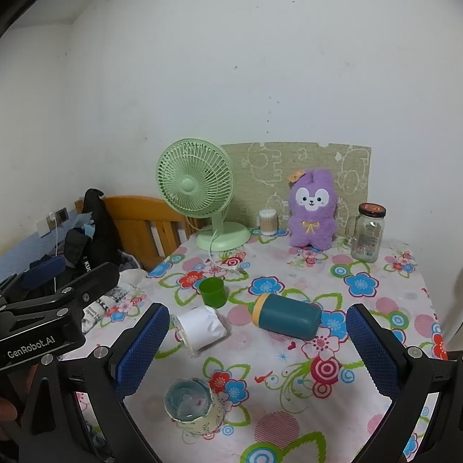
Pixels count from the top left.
Question: what length is the purple plush toy
Give it in millimetres. Number only.
Answer: 213

Question: I'm wondering whether the purple plush toy is less wide than 60 mm. (Y/N)
Answer: N.

Question: Can the hand, opened 100 mm, get around the small green cup? (Y/N)
Answer: Y.

Question: Which of the purple plush toy and the green fan is at the greater distance from the camera?
Answer: purple plush toy

Question: Please determine how far apart the small green cup at (212, 290) and the purple plush toy at (313, 198) are. Give it in millimetres. Number only.
Answer: 349

